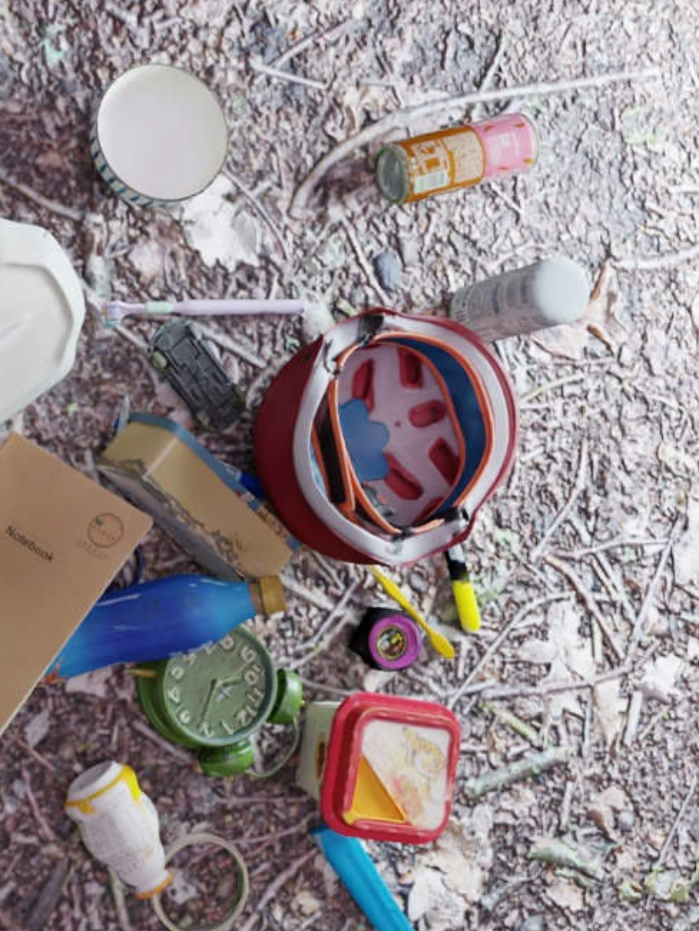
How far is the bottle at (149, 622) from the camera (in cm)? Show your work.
Endpoints: (49, 665), (286, 606)
Actual size ≈ 19.4 cm
Size in the image = sqrt((286 - 49)^2 + (665 - 606)^2) = 244 px
Focal length ≈ 1310 px
Distance from the camera = focal length * actual size / size in the image = 1310 * 19.4 / 244 = 104.2 cm
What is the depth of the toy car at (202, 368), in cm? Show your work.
Endpoints: (158, 327), (234, 423)
Actual size ≈ 10.4 cm
Size in the image = sqrt((234 - 158)^2 + (423 - 327)^2) = 122 px
Distance from the camera = focal length * actual size / size in the image = 1310 * 10.4 / 122 = 111.7 cm
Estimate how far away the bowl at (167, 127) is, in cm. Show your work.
Endpoints: (160, 64), (160, 208)
Actual size ≈ 12.2 cm
Size in the image = 208 - 64 = 144 px
Distance from the camera = focal length * actual size / size in the image = 1310 * 12.2 / 144 = 111.0 cm
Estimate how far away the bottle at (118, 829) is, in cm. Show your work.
Endpoints: (87, 769), (157, 892)
Actual size ≈ 11.5 cm
Size in the image = sqrt((157 - 87)^2 + (892 - 769)^2) = 142 px
Distance from the camera = focal length * actual size / size in the image = 1310 * 11.5 / 142 = 106.1 cm
